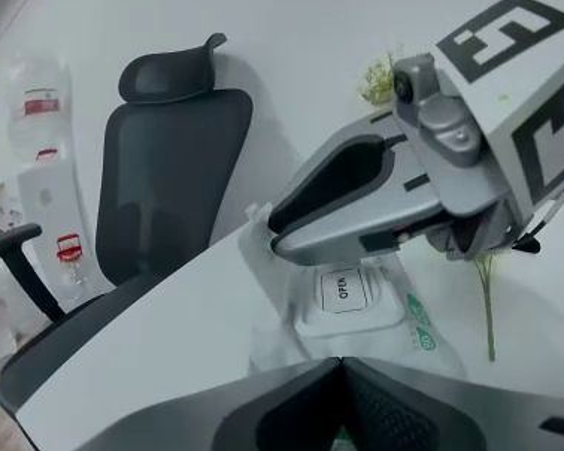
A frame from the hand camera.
* **deeper of point (197, 245) and point (421, 190):** Point (197, 245)
* **camera range to point (379, 226):** 3.7 inches
* **point (314, 187) observed depth:** 6.3 inches
* **depth to point (333, 109):** 20.1 inches
* **point (309, 129) camera distance:** 21.6 inches
* **lens-to-point (509, 278) distance:** 10.0 inches
